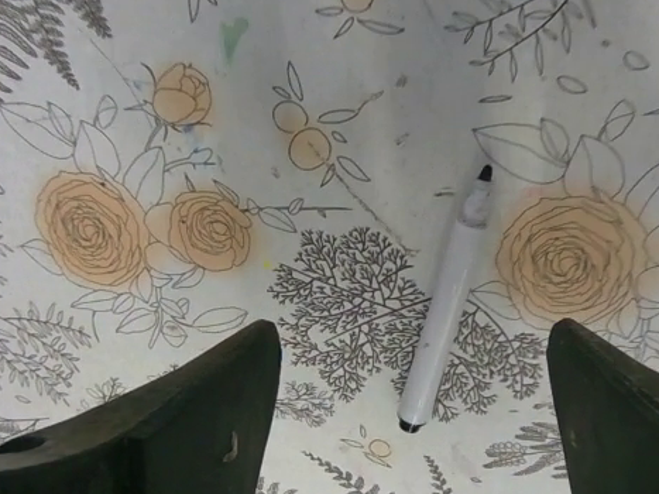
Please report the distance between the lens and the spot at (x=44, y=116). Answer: 194mm.
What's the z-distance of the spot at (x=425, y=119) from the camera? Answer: 158mm.
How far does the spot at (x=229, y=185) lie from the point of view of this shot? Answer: 184mm.
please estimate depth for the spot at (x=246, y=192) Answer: 183mm.
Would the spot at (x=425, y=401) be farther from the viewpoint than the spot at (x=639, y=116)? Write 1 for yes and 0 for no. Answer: 1
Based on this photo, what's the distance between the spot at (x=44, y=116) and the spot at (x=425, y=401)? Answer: 142mm.
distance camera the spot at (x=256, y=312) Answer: 198mm.
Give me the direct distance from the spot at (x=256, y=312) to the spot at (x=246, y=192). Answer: 39mm.
